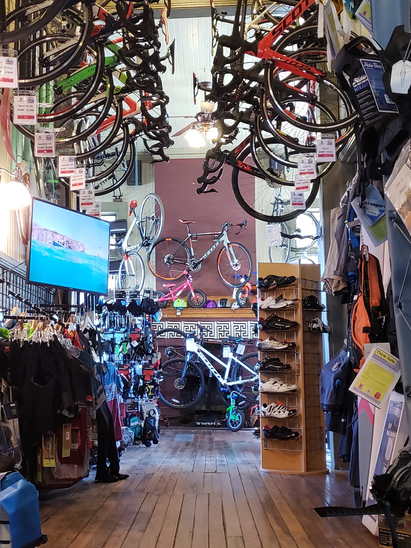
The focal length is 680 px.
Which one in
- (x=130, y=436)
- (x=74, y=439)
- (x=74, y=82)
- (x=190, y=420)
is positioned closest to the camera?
(x=74, y=439)

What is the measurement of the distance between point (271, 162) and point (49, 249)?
495 centimetres

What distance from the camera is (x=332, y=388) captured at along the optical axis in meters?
5.29

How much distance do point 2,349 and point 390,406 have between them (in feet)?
8.37

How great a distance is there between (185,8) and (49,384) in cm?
510

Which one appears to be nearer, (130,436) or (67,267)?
(67,267)

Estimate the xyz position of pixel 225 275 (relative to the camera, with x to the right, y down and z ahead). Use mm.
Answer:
(366, 37, 13154)

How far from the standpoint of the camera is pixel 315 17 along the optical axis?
5.67 meters

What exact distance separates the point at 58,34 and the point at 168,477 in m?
3.89

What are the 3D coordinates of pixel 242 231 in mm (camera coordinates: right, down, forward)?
(708, -820, 13355)

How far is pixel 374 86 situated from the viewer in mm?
3160

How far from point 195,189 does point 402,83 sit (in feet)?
35.1

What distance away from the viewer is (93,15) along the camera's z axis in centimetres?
468

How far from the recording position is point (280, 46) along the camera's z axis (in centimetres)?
583

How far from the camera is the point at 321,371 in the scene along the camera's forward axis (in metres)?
7.02

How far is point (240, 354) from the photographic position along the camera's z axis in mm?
11966

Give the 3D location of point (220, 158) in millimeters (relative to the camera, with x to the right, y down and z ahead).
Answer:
(151, -1251, 7444)

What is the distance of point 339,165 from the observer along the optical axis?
6.97 metres

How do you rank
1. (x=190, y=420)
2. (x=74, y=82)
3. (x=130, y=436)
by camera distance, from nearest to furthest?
(x=74, y=82), (x=130, y=436), (x=190, y=420)

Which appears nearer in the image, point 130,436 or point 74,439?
point 74,439

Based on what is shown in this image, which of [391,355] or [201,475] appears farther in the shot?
[201,475]

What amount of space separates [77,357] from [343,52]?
3030 millimetres

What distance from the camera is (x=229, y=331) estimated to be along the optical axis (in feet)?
40.1
